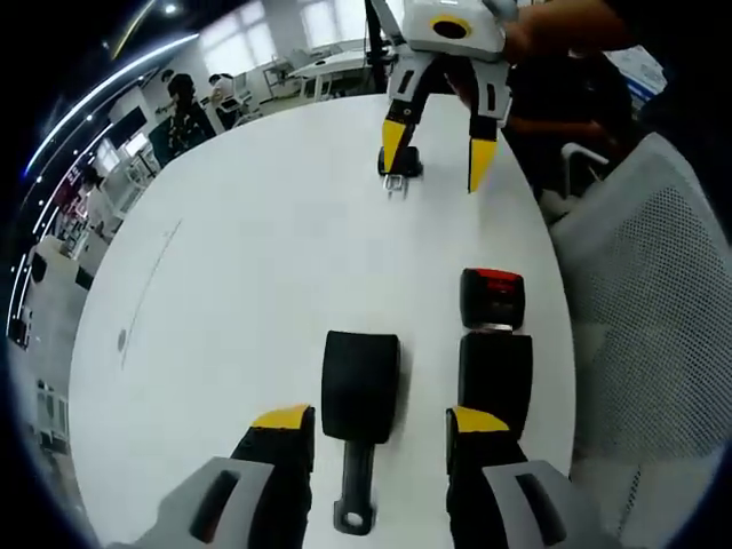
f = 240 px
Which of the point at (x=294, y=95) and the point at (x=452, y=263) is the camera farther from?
point at (x=294, y=95)

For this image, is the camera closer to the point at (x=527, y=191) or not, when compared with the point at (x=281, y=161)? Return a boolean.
True

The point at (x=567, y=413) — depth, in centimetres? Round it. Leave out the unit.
14

